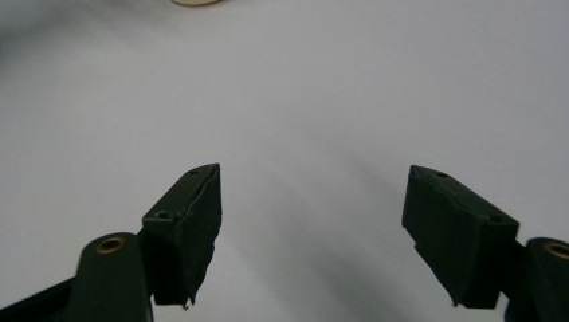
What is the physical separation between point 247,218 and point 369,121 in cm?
10.7

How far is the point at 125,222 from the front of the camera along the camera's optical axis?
192 millimetres

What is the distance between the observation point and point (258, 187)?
0.192m

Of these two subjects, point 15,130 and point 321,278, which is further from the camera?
point 15,130

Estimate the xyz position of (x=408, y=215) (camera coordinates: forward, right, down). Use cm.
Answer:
(10.0, 4.3, 1.9)

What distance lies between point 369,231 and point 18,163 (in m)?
0.274

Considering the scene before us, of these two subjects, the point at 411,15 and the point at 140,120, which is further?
the point at 411,15

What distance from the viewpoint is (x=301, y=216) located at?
177 millimetres

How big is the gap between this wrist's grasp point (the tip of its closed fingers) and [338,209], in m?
0.072

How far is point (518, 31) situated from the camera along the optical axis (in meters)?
0.231

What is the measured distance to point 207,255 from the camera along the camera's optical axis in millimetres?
87

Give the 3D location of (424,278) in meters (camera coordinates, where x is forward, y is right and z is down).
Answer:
(0.150, 0.073, 0.061)

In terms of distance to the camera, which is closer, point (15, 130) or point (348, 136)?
point (348, 136)

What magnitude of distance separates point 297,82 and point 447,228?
18.0 centimetres

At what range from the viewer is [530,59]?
214 millimetres

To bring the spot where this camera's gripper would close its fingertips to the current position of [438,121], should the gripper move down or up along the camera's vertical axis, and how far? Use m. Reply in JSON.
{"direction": "up", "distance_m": 0.033}

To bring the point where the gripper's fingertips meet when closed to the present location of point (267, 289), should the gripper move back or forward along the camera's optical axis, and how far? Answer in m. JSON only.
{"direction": "forward", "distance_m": 0.046}

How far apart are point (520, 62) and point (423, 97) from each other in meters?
0.079

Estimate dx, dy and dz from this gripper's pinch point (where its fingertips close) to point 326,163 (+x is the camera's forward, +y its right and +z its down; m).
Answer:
(0.081, 0.019, -0.005)

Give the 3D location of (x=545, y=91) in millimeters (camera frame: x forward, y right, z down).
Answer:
(198, 178, -47)

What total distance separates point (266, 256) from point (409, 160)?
0.354ft

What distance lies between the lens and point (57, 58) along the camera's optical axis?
11.93 inches

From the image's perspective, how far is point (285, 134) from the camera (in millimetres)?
210

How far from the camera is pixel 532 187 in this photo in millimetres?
166

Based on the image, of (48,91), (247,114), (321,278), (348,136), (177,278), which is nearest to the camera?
(177,278)

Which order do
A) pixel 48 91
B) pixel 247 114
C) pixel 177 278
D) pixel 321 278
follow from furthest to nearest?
pixel 48 91 > pixel 247 114 > pixel 321 278 > pixel 177 278
